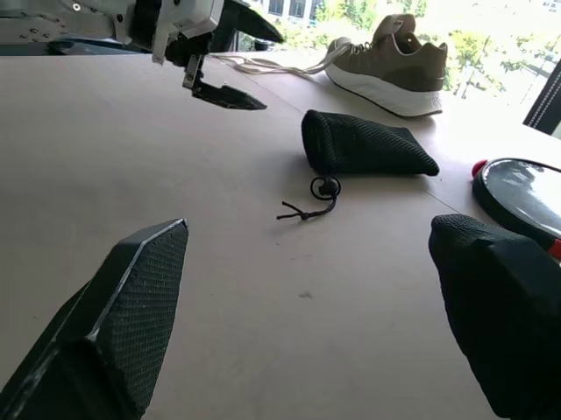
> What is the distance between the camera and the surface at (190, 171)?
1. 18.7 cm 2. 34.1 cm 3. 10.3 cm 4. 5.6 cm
2. 34.1 cm
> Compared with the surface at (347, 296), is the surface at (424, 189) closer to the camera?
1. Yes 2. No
2. No
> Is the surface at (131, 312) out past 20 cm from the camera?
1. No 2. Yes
1. No
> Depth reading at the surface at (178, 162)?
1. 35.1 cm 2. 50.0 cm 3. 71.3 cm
1. 35.1 cm
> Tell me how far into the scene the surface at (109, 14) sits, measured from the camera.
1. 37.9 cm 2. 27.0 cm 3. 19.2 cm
2. 27.0 cm
